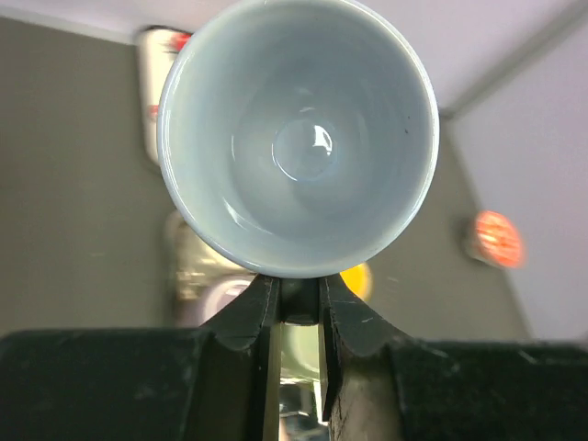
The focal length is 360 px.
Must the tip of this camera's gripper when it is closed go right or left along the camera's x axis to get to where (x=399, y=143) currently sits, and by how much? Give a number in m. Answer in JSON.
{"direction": "right", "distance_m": 0.031}

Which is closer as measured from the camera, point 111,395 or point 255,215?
point 111,395

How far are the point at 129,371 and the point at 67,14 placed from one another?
633 millimetres

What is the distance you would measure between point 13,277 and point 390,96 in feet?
1.332

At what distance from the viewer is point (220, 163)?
0.414 feet

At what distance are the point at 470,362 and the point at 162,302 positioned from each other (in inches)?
16.59

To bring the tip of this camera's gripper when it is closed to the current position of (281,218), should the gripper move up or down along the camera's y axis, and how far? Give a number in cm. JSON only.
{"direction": "up", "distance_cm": 2.0}

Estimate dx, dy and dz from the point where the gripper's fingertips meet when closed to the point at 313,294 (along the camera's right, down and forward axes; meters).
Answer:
(0.004, 0.005, -0.031)

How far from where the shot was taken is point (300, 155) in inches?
5.43

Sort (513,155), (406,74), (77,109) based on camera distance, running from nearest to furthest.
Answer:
(406,74), (77,109), (513,155)

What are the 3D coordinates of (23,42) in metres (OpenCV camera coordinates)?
(-0.353, -0.228, 0.455)

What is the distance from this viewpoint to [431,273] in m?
0.639

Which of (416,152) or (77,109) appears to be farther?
(77,109)

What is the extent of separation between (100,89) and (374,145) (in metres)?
0.485

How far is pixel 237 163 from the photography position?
0.132m

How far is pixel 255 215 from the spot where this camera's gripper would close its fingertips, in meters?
0.033

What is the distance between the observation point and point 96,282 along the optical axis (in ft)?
1.267

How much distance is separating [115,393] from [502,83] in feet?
3.233

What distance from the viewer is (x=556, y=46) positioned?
0.727 m

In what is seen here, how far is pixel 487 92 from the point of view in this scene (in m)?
0.850

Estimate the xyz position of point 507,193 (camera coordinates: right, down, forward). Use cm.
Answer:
(47.4, -6.3, 80.9)

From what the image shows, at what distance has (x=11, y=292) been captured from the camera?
348mm

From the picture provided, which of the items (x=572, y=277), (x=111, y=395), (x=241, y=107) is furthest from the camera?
(x=572, y=277)

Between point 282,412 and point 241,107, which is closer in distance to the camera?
point 241,107

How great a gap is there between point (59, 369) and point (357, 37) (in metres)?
0.107

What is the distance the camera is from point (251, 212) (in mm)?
130

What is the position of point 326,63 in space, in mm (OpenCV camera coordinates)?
(9, -51, 117)
